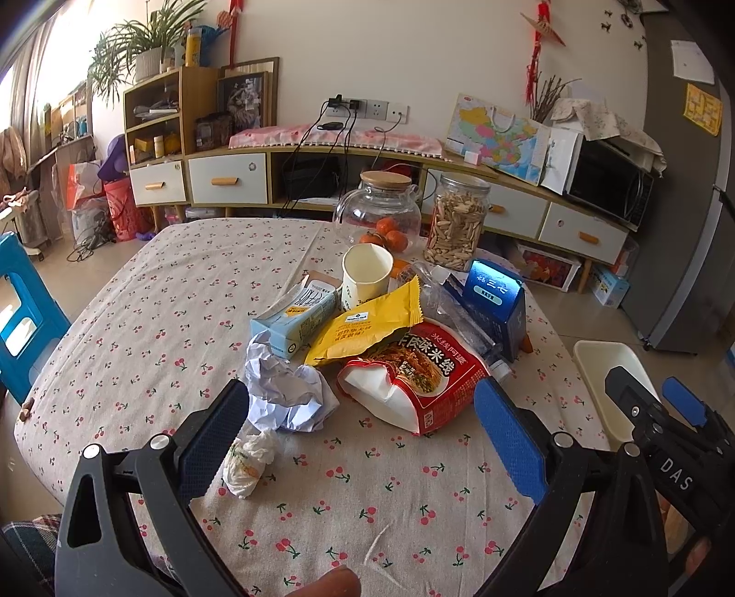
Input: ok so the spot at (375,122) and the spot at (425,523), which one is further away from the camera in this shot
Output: spot at (375,122)
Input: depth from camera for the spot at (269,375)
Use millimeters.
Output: 184
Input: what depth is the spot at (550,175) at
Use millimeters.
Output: 837
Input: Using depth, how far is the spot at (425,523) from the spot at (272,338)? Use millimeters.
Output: 218
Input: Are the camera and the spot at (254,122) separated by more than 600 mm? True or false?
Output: true
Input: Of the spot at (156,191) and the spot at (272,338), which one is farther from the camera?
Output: spot at (156,191)
